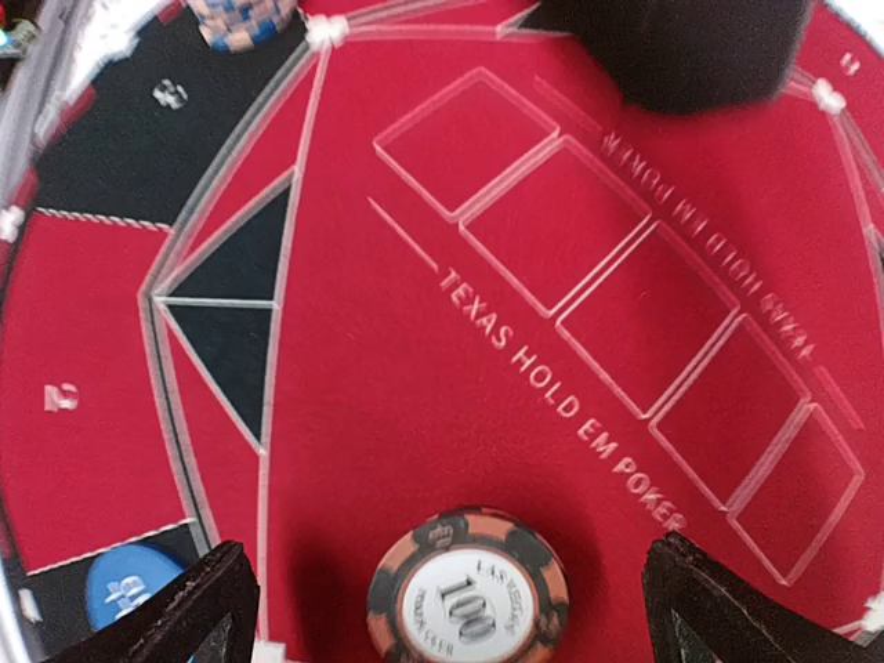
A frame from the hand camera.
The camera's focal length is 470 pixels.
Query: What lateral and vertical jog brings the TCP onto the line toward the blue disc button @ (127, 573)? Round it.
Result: 0.09 m to the left and 0.02 m down.
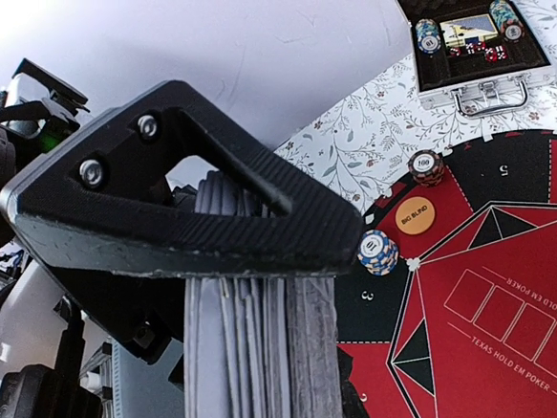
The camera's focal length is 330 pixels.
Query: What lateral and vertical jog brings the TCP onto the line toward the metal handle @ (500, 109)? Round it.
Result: 0.25 m to the right and 0.08 m up.
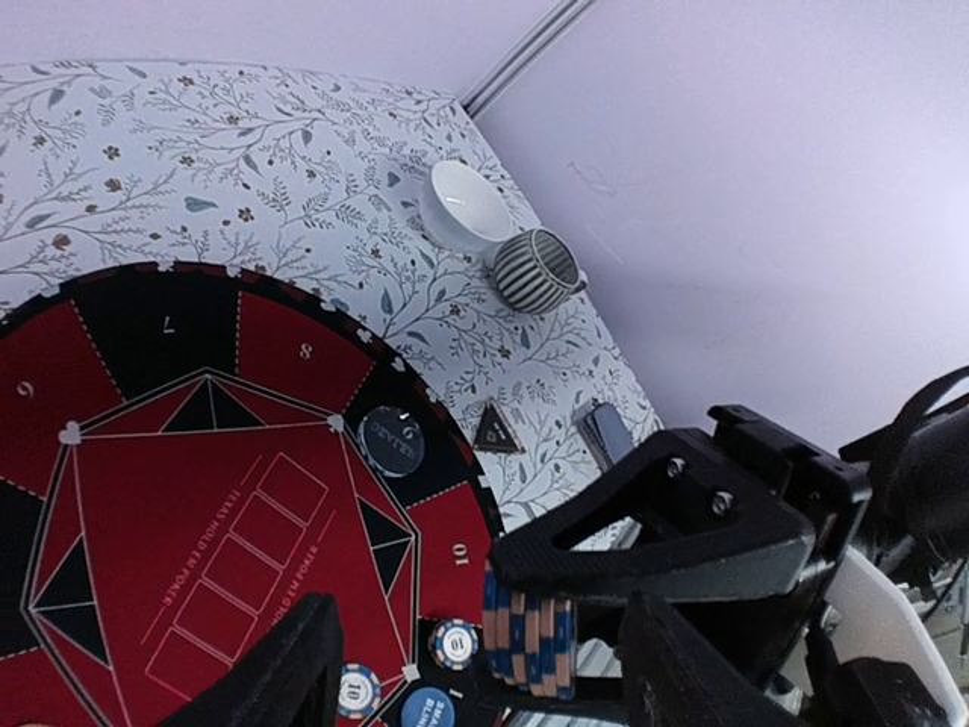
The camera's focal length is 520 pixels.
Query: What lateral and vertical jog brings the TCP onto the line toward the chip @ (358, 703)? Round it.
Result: 0.09 m to the left and 0.26 m down.
